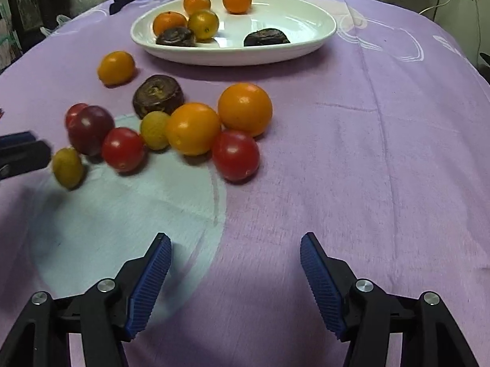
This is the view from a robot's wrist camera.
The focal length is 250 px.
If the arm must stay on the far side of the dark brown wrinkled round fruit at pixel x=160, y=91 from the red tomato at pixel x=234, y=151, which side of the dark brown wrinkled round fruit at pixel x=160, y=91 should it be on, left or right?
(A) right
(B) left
(B)
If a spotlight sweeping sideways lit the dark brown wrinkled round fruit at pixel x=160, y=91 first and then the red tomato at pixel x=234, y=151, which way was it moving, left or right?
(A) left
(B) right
(B)
